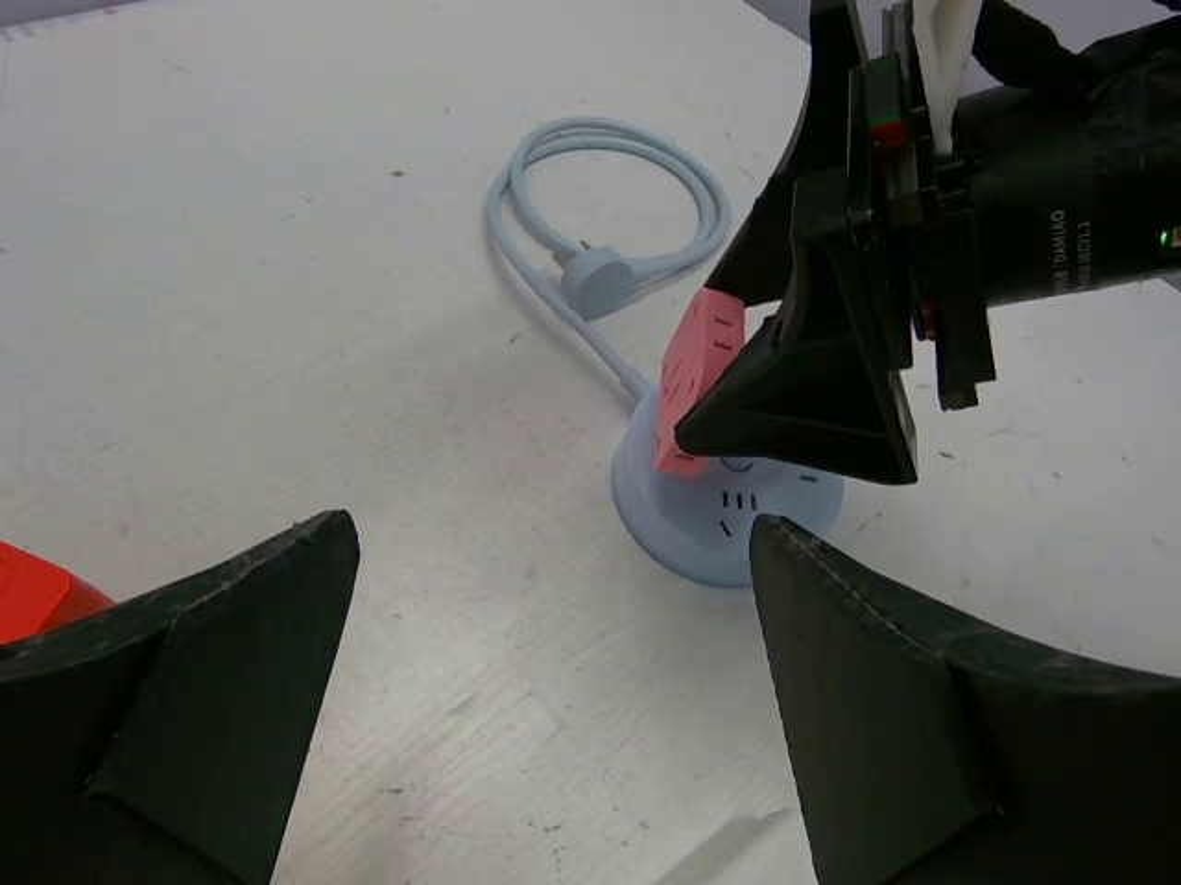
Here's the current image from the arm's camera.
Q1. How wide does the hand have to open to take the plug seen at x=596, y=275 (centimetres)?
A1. Approximately 3.9 cm.

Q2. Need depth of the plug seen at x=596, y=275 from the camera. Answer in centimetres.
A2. Approximately 36.7 cm.

